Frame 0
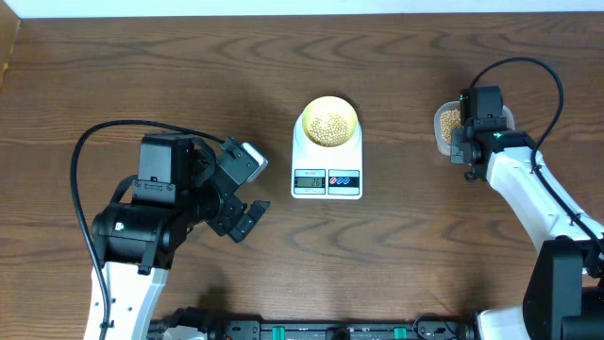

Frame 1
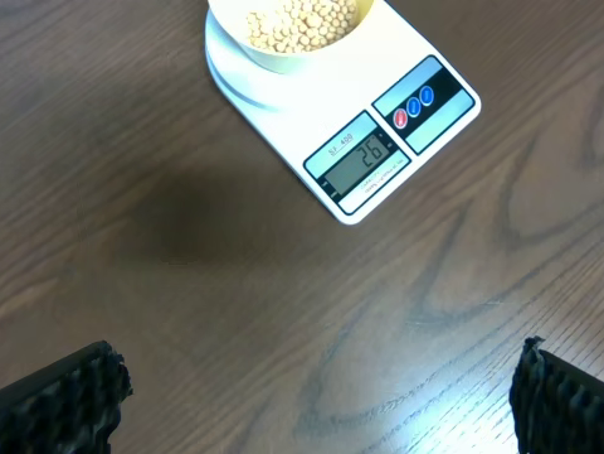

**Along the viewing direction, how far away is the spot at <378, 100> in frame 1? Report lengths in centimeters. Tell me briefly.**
It's 32.1 cm away.

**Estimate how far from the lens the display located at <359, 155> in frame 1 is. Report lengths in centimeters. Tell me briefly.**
It's about 31.6 cm away.

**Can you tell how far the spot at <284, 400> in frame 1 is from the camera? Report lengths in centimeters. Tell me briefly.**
That's 30.3 cm.

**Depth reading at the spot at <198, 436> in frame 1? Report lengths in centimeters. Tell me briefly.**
Looks like 30.3 cm.

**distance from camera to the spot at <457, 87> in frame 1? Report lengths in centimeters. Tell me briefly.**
Roughly 32.1 cm from the viewpoint.

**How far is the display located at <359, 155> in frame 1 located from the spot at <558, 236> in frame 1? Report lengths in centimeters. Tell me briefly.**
16.9 cm or so.

